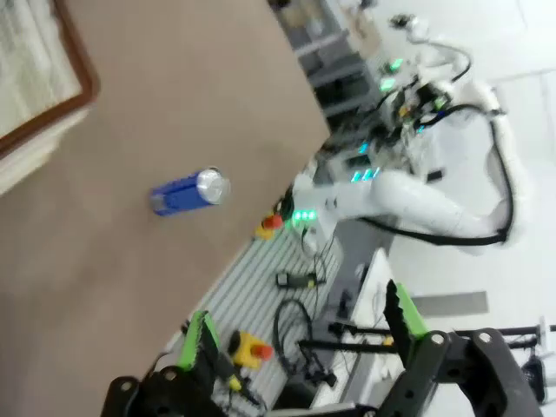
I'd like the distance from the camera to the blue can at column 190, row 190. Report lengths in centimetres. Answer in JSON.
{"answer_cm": 41.2}
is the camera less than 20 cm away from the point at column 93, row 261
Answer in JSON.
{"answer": false}
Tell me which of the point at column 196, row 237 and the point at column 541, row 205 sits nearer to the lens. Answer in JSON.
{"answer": "point at column 196, row 237"}
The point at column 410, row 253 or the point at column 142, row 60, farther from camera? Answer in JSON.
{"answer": "point at column 410, row 253"}
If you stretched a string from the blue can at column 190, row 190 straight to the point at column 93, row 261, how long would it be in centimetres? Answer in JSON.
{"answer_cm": 17.5}
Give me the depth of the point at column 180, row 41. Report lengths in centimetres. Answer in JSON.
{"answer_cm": 54.9}
